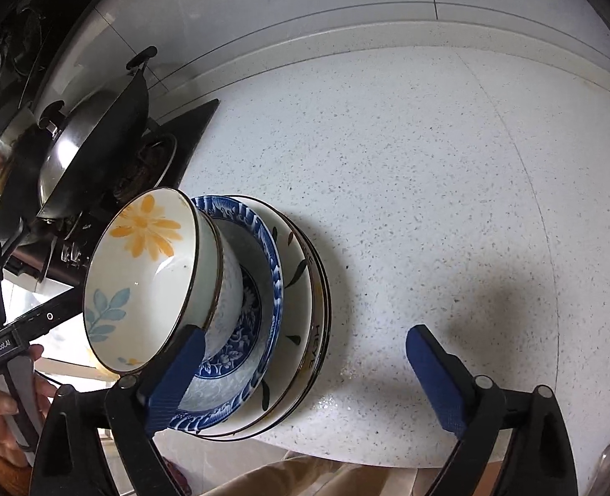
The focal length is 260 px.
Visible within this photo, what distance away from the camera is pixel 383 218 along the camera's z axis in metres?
0.21

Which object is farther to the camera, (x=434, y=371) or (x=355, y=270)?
(x=355, y=270)

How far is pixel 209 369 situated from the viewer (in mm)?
171

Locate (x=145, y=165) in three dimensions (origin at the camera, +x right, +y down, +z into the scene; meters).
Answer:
(-0.296, -0.156, 0.393)

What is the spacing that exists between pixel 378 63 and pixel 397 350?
398mm

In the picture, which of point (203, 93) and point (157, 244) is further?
point (203, 93)

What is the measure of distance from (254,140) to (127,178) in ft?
0.88

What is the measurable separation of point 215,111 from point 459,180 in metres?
0.43

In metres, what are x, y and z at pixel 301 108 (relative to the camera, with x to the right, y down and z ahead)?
(-0.004, -0.195, 0.323)

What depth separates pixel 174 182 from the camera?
35.9cm

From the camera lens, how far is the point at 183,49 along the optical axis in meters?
0.39

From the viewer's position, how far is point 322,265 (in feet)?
0.70

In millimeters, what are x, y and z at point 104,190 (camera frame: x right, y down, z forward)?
(-360, -107, 352)

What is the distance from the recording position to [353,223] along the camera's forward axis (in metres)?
0.22

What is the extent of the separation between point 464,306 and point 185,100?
0.68m

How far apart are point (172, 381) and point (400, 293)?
0.17 metres

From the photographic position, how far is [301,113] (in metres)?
0.32

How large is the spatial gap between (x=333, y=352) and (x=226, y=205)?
14.5 centimetres

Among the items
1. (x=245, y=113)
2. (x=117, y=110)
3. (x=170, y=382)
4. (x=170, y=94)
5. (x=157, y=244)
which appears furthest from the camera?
(x=170, y=94)

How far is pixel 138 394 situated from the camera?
62 millimetres

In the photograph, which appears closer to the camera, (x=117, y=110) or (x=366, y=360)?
(x=366, y=360)

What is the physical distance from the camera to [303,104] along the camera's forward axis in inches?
12.79

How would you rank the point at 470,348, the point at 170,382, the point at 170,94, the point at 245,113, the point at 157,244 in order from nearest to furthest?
the point at 170,382
the point at 470,348
the point at 157,244
the point at 245,113
the point at 170,94
